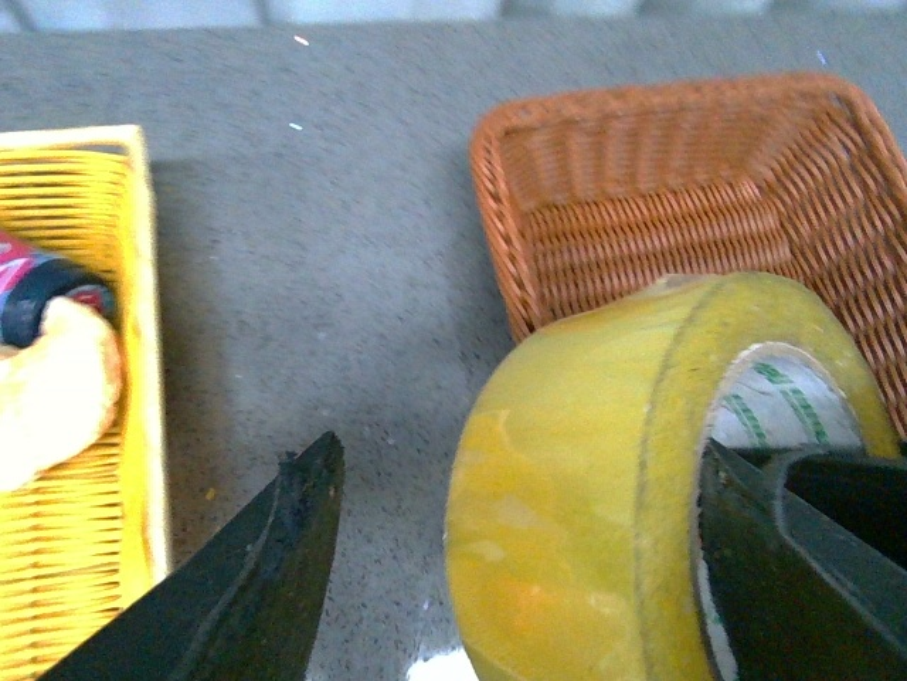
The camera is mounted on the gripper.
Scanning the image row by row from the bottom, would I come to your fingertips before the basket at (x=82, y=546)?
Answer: No
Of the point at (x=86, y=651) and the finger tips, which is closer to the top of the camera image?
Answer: The finger tips
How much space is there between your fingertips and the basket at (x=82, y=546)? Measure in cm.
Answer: 24.7 cm
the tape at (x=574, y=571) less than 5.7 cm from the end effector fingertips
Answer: Yes
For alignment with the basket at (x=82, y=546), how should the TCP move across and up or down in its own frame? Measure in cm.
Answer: 17.9 cm left, 13.9 cm down
